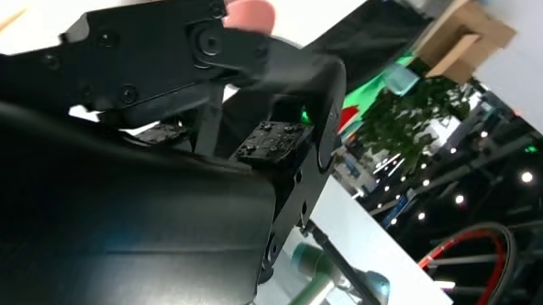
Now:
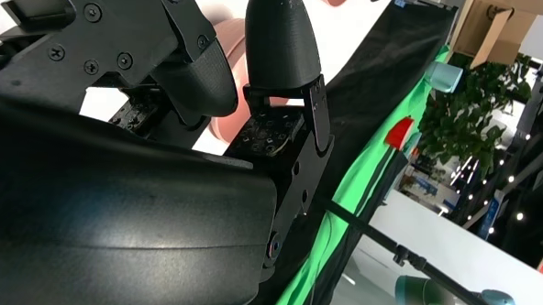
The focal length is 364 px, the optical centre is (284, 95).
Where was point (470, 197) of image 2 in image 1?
[386, 188]
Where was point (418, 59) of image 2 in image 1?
[382, 56]
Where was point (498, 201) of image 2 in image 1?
[408, 198]
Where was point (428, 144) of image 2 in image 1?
[366, 132]
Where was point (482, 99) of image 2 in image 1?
[426, 106]
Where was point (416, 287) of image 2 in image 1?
[312, 255]
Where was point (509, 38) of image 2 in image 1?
[468, 60]
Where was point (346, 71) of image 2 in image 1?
[313, 46]
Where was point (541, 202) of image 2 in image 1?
[443, 209]
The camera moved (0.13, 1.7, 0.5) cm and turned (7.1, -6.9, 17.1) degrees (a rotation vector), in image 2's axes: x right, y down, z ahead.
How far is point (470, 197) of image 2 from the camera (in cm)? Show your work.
Same point in image 1: (386, 188)
Lens distortion: small
With the camera's turn undone = (386, 188) rotated by (-7.1, 6.9, -17.1) degrees = (472, 198)
Parallax in x = 472 - 470 = 2 px, too small to triangulate
Estimated depth ≈ 506.1 cm
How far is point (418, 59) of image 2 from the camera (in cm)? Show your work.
Same point in image 1: (382, 56)
Lens distortion: small
With the camera's turn undone = (382, 56) rotated by (-7.1, 6.9, -17.1) degrees = (419, 66)
Parallax in y = 66 - 59 = 7 px, too small to triangulate
Estimated depth ≈ 98.5 cm
